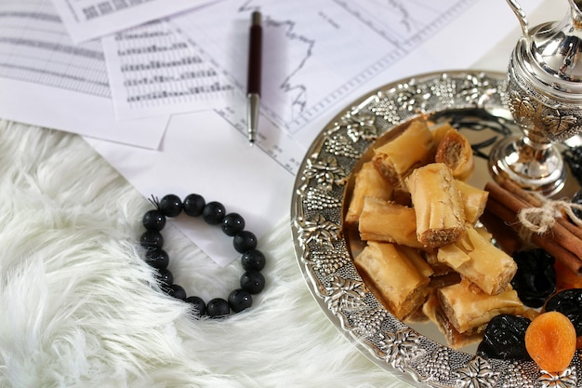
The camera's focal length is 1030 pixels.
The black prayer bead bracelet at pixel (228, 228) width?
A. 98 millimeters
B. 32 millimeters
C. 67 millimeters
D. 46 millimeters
C
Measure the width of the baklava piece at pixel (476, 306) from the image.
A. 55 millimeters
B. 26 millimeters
B
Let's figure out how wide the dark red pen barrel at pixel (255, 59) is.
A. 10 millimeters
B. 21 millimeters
A
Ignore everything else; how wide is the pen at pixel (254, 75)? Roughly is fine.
9 millimeters
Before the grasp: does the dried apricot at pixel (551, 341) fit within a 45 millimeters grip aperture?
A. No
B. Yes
B
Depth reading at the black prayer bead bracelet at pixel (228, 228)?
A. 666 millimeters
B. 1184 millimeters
A
